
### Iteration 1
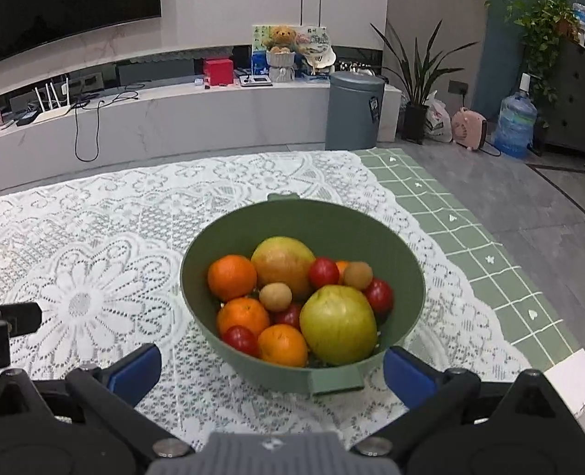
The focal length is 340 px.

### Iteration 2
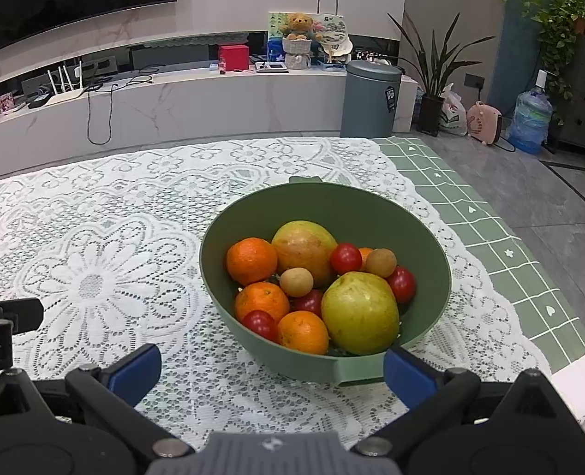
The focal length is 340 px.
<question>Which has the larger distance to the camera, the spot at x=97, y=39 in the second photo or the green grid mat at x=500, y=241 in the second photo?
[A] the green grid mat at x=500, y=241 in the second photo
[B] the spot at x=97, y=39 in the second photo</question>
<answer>B</answer>
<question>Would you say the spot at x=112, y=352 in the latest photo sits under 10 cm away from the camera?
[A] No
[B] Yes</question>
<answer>A</answer>
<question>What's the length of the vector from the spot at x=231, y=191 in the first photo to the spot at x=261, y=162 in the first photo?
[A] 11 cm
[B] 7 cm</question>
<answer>A</answer>
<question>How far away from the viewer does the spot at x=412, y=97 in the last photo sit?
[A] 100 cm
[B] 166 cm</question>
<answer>B</answer>
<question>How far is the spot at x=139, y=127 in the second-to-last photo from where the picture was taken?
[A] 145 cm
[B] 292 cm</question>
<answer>A</answer>
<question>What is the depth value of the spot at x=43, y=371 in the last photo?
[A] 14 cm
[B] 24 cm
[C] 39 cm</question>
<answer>B</answer>
